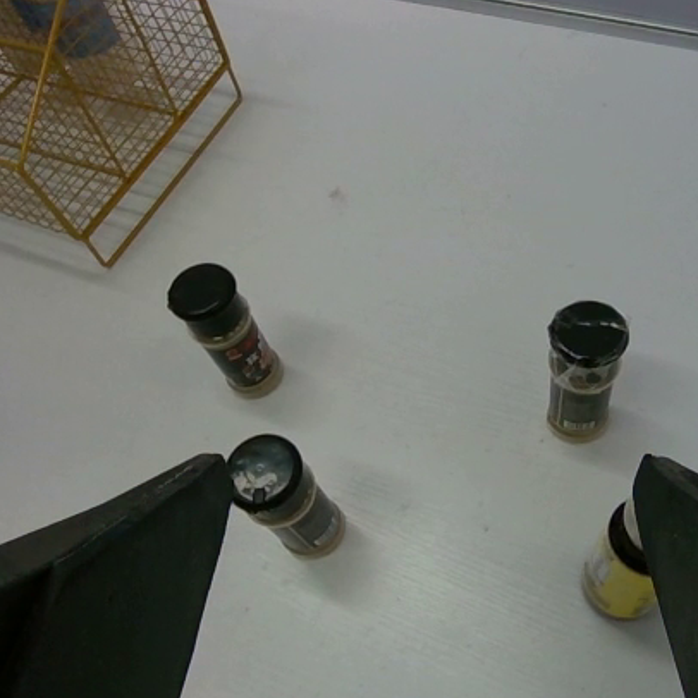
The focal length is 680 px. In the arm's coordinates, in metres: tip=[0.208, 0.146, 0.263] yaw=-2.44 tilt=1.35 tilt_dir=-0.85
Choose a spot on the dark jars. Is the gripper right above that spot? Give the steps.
Dark jars: pixel (229, 329)
Where the gripper would land: (482, 635)
Error right in the picture ≈ -0.141 m
Error up in the picture ≈ 0.163 m
Picture right, in the arm's axes = (cos(yaw), sin(yaw)) = (cos(-2.44), sin(-2.44)) = (-0.764, -0.645)
Picture up, in the arm's axes = (-sin(yaw), cos(yaw)) = (0.645, -0.764)
Move = error right × picture right + error up × picture up = -0.141 × (-0.764, -0.645) + 0.163 × (0.645, -0.764) = (0.213, -0.034) m
New position = tip + move = (0.208, 0.146) + (0.213, -0.034) = (0.421, 0.112) m
Distance to move = √(0.213² + (-0.034)²) = 0.216 m
Lined up (within 0.02 m)? 0.216 ≥ 0.02, so no
